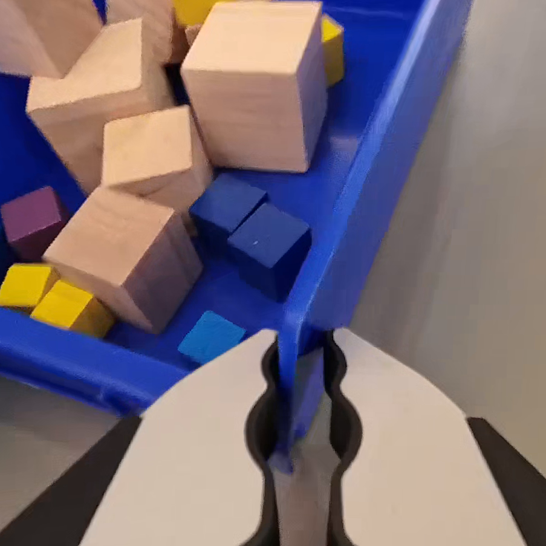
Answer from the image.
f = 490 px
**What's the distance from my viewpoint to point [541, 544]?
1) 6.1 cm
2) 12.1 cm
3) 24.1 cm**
1

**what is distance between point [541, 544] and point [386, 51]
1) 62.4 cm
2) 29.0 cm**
2

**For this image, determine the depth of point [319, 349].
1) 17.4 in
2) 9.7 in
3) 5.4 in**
3

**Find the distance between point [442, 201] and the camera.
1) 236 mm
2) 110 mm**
1

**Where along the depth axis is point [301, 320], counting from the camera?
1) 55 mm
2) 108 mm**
2

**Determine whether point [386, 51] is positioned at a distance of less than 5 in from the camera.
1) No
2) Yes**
1

